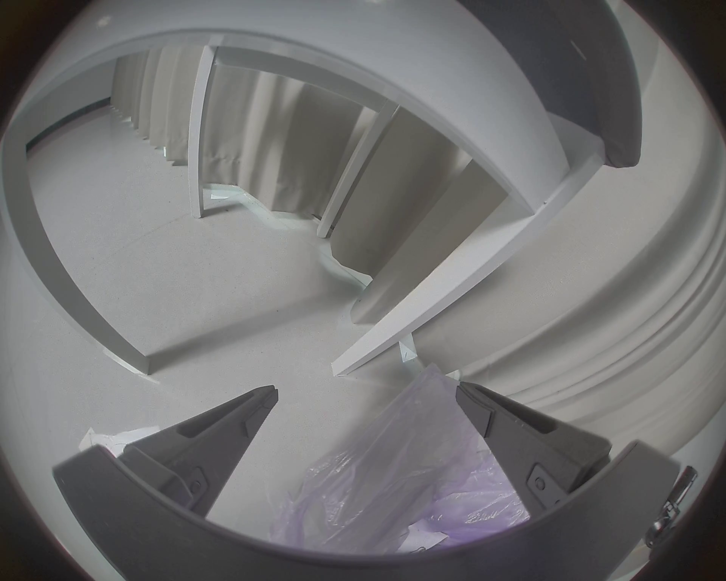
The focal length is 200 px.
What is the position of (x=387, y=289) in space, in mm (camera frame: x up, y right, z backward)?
(2, 43, -325)

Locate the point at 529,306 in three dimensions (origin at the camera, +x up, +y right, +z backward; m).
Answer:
(-0.025, 0.262, -0.247)

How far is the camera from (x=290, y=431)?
252mm

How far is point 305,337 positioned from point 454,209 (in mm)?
320

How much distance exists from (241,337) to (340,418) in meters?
0.219

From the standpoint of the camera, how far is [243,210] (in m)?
0.466

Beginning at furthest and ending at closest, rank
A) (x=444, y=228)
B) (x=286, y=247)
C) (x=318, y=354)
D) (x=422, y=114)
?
1. (x=286, y=247)
2. (x=318, y=354)
3. (x=444, y=228)
4. (x=422, y=114)

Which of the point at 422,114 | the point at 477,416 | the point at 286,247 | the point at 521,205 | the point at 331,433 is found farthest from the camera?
the point at 286,247

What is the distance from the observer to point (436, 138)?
0.248 metres

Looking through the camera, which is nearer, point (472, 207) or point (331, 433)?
point (472, 207)

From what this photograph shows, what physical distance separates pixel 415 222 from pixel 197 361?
45.7cm

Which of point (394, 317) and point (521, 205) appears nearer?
point (521, 205)

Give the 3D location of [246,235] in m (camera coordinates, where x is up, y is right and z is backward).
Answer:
(0.134, -0.280, -0.427)

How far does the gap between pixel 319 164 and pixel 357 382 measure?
49.2cm

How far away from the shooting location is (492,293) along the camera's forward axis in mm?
299

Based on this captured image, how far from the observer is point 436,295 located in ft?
0.520

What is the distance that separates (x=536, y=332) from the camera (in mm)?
318

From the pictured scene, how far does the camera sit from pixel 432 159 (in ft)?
0.899

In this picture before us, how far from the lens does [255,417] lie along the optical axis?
0.071m

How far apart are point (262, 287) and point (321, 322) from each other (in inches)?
5.55

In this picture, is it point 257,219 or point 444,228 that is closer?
point 444,228

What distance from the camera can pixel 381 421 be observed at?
12.63 inches

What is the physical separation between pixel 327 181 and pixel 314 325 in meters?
0.365
